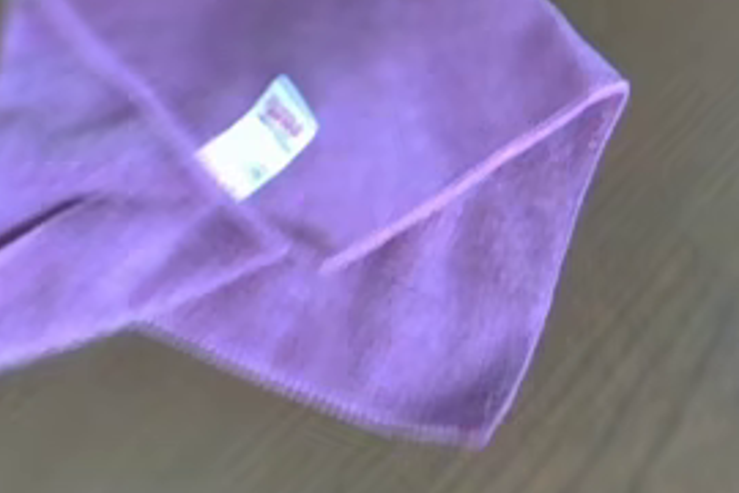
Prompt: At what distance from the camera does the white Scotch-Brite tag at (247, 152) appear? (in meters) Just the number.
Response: 0.280

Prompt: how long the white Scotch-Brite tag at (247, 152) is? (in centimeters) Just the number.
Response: 3.6

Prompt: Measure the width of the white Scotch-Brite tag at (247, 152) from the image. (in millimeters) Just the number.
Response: 21

